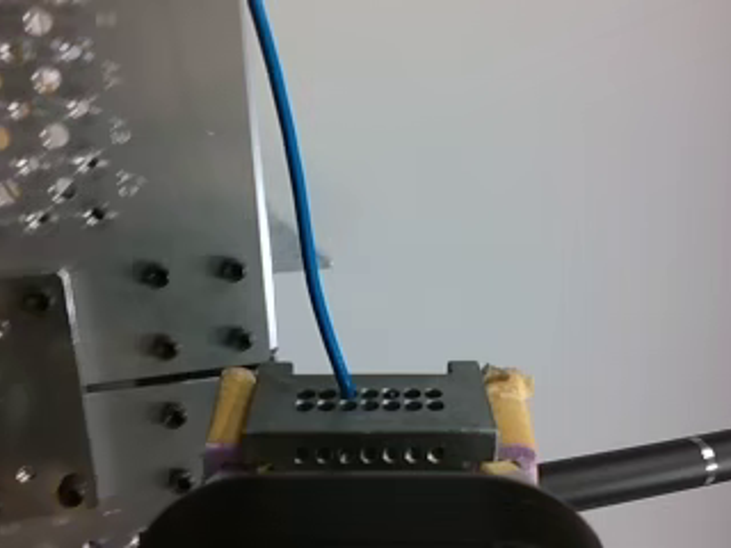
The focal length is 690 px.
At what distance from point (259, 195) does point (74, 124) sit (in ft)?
0.24

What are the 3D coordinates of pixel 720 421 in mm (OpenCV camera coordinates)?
(217, 90, 420)

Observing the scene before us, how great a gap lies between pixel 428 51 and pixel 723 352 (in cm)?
25.1

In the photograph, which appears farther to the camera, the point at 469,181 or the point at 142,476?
the point at 469,181

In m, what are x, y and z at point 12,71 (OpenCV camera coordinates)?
(-0.125, -0.072, 0.247)

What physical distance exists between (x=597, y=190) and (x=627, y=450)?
157 mm

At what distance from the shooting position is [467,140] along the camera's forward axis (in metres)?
0.34

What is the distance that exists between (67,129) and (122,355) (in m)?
0.09

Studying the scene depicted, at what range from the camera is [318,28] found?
31.0cm

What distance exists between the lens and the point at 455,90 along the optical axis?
13.10 inches

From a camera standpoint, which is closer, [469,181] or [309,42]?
[309,42]

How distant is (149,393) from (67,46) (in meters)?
0.14

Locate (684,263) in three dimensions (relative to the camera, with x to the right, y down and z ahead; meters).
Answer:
(0.179, -0.006, 0.388)

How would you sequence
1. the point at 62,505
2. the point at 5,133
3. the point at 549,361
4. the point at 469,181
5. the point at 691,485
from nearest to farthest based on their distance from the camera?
the point at 5,133 < the point at 62,505 < the point at 469,181 < the point at 549,361 < the point at 691,485

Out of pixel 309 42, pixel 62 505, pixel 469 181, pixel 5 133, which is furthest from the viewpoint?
pixel 469 181

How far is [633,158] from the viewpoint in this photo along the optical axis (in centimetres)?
36.5

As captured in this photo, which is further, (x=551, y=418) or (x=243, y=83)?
(x=551, y=418)

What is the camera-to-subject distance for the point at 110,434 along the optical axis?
27.8cm

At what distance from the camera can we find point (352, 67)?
1.043ft

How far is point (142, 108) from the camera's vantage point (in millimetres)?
261

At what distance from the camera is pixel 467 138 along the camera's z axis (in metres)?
0.34

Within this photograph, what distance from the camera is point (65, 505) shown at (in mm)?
272

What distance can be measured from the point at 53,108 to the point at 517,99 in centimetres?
21.0
